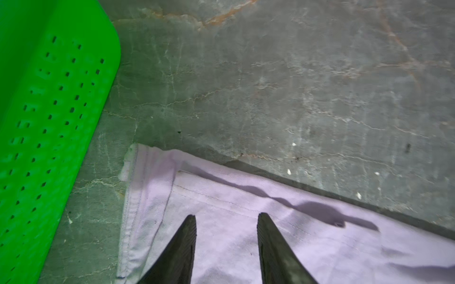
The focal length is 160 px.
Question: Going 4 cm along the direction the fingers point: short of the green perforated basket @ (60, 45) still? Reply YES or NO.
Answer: NO

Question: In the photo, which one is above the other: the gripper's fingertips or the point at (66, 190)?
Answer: the point at (66, 190)

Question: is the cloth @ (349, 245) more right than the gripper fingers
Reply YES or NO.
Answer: YES

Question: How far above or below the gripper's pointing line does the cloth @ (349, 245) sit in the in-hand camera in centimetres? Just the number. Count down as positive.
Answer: 6.6

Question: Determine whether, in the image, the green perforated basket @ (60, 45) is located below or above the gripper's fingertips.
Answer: above

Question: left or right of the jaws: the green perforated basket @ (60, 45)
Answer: left

